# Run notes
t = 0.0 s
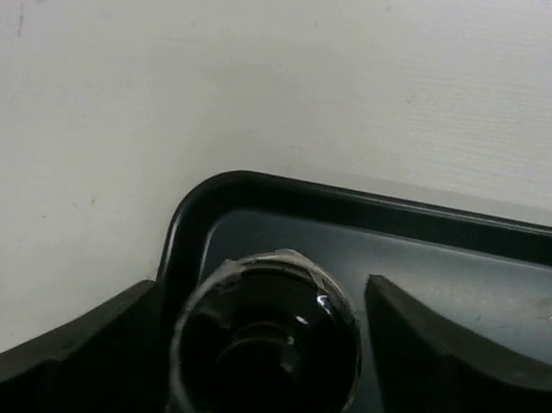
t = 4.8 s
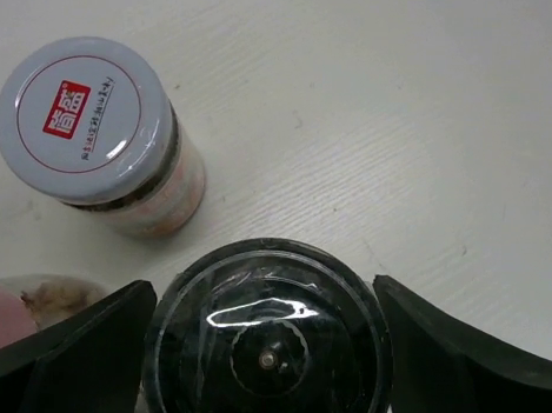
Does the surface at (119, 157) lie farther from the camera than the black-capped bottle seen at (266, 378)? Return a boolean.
true
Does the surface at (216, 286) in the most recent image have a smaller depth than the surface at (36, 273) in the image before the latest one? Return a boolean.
true
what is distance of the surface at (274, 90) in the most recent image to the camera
about 271 millimetres
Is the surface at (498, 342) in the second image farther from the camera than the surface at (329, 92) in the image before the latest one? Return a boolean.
false
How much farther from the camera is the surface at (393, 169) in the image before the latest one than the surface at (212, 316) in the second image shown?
147 millimetres
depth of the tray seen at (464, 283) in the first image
about 244 millimetres
